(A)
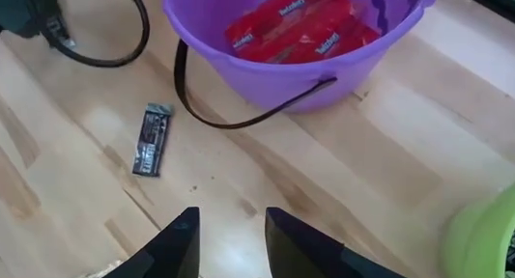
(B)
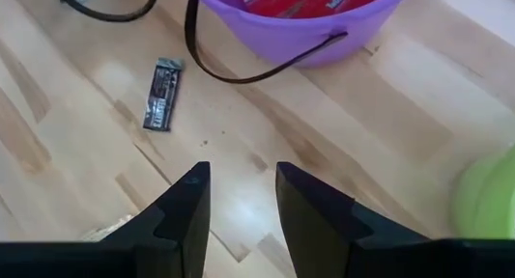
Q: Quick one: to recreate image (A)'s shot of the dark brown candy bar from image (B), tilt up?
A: Yes.
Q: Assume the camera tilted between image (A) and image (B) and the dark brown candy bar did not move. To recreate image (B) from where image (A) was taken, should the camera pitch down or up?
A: Down.
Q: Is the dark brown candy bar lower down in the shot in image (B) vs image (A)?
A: No.
